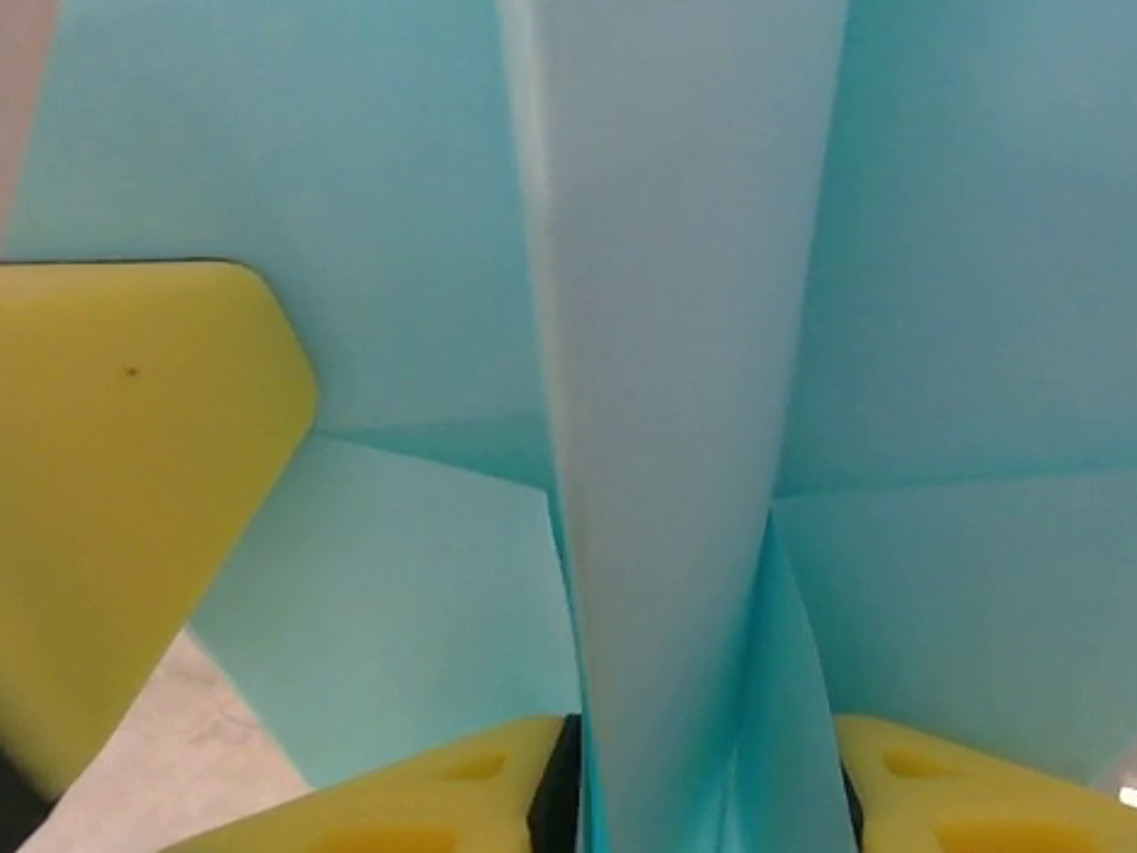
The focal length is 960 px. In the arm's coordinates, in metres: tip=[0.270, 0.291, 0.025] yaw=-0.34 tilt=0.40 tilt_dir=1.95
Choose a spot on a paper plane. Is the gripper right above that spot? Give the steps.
Paper plane: pixel (1077, 229)
Where the gripper would land: (692, 762)
Error right in the image ≈ 0.034 m
Error up in the image ≈ 0.051 m
Image right, in the arm's axes = (cos(yaw), sin(yaw)) = (cos(-0.34), sin(-0.34)) = (0.943, -0.333)
Image up, in the arm's axes = (-sin(yaw), cos(yaw)) = (0.333, 0.943)
Move = error right · image right + error up · image up = 0.034 · (0.943, -0.333) + 0.051 · (0.333, 0.943) = (0.049, 0.037) m
New position = tip + move = (0.270, 0.291) + (0.049, 0.037) = (0.319, 0.328) m
Length of the move = √(0.049² + 0.037²) = 0.061 m
Lined up (within 0.02 m)? 0.061 ≥ 0.02, so no
